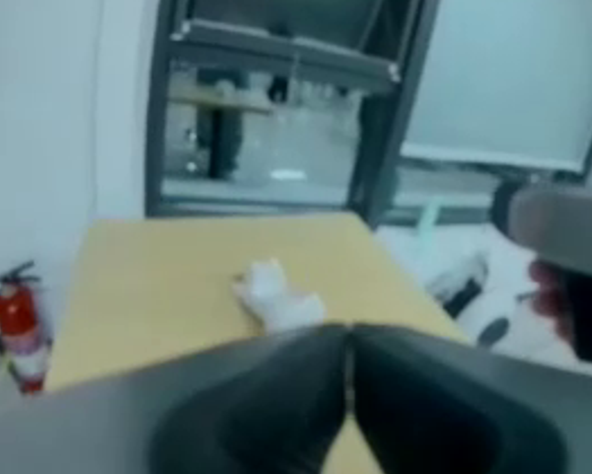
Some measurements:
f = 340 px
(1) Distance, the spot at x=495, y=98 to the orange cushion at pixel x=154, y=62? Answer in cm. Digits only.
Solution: Not in view
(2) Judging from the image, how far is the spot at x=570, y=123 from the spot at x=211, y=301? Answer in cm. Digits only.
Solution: 224
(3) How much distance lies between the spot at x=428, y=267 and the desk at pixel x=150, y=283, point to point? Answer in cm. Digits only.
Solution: 119
